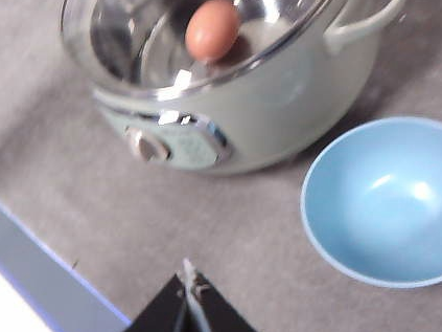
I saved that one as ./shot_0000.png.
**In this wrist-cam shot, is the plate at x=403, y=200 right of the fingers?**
yep

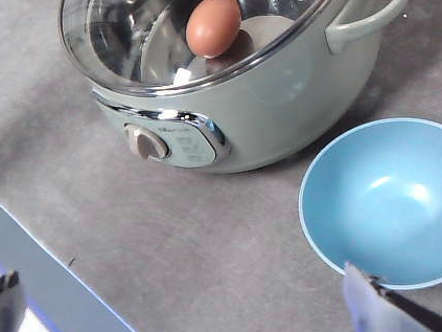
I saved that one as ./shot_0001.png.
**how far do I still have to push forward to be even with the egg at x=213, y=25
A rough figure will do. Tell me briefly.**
302 millimeters along the approach axis.

